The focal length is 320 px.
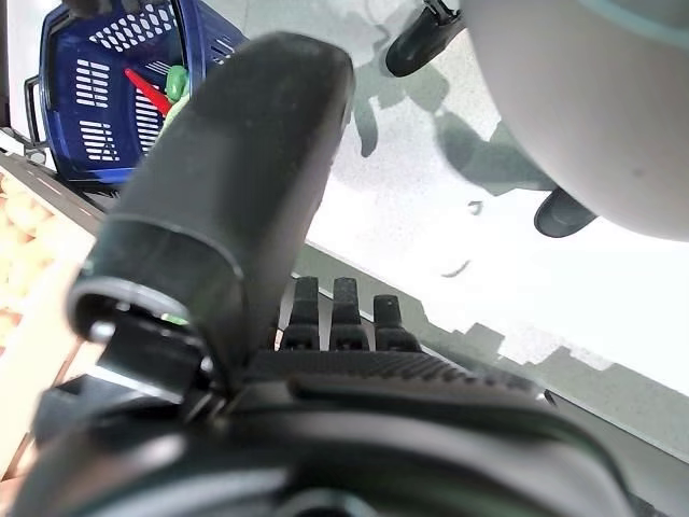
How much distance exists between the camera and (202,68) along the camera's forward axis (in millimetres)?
374

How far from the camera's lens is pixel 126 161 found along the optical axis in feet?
2.064
